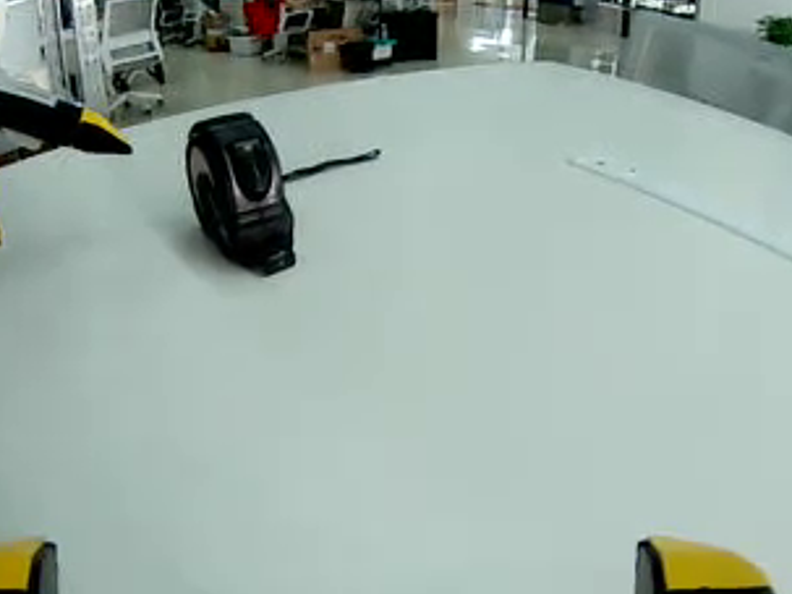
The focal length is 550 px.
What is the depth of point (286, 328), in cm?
29.6
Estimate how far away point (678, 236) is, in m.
0.384
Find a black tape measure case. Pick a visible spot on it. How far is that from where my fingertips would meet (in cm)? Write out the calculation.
Where the fingertips would meet: at (369, 543), depth ≈ 12.5 cm
Black tape measure case: at (233, 176), depth ≈ 32.5 cm
Ahead = object depth − fingertip depth = 32.5 − 12.5 = 20.0 cm
Right of the fingertips ≈ -7.6 cm
Down from the fingertips ≈ -13.0 cm
Total distance = √(ahead² + right² + down²) = √(20.0² + (-7.6)² + (-13.0)²) = 25.0 cm
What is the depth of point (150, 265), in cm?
35.6
